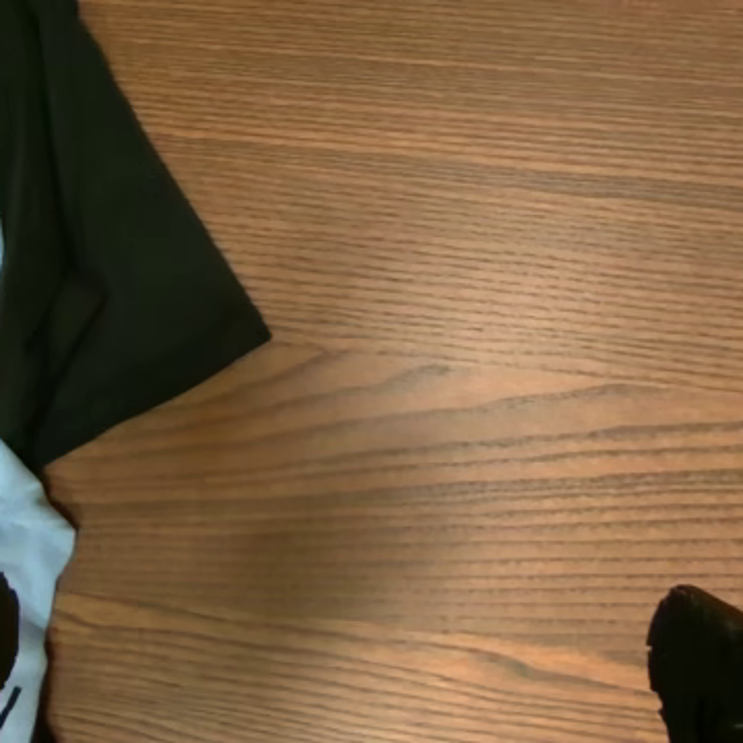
### does the gripper need to shift left to line up with the cloth at <122, 318>
Reply YES or NO.
YES.

### how far forward must the claw go to be level with the cloth at <122, 318>
In cm, please. Leave out the unit.
20.8

